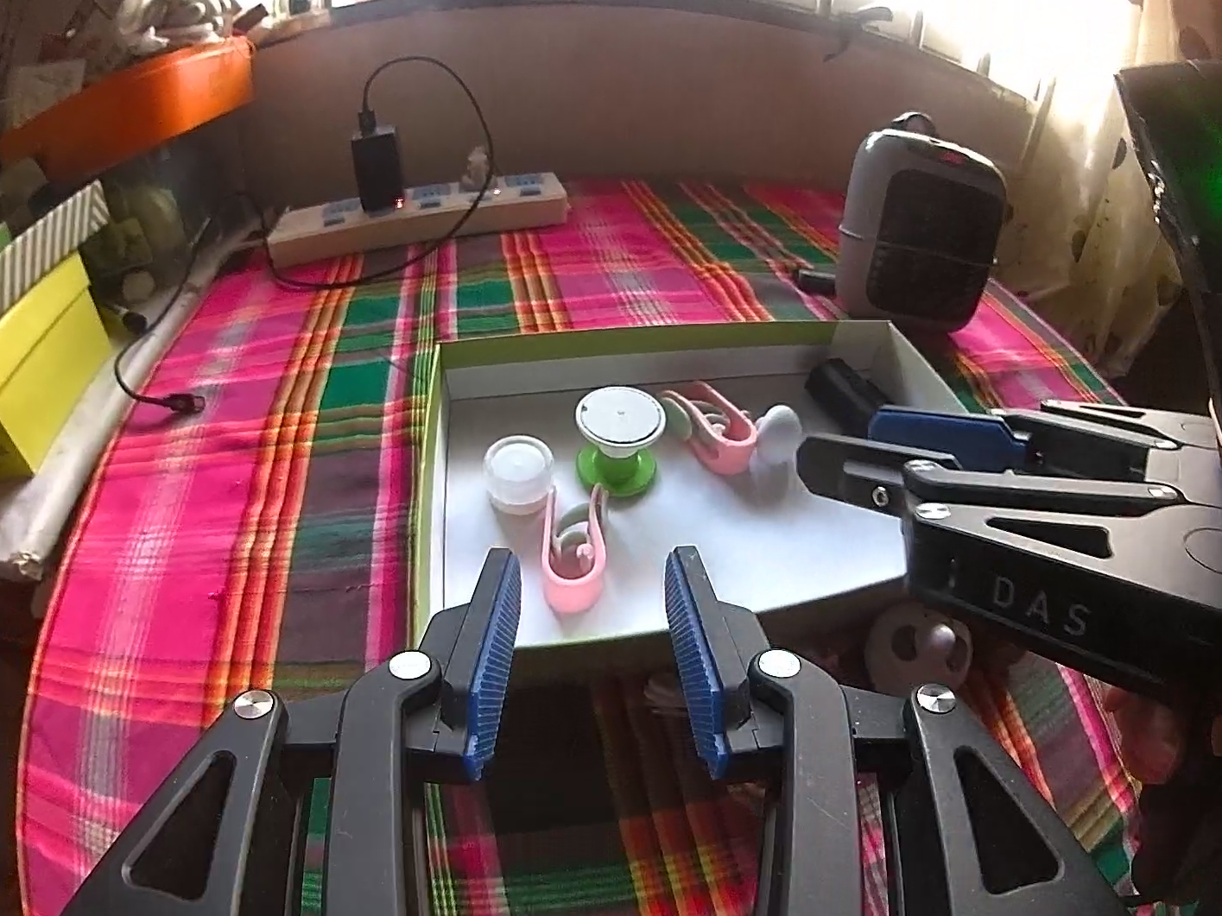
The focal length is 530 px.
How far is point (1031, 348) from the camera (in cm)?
32.6
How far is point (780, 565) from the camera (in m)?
0.19
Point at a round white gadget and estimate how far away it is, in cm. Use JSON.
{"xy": [516, 465], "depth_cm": 20.0}
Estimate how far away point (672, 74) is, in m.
0.47
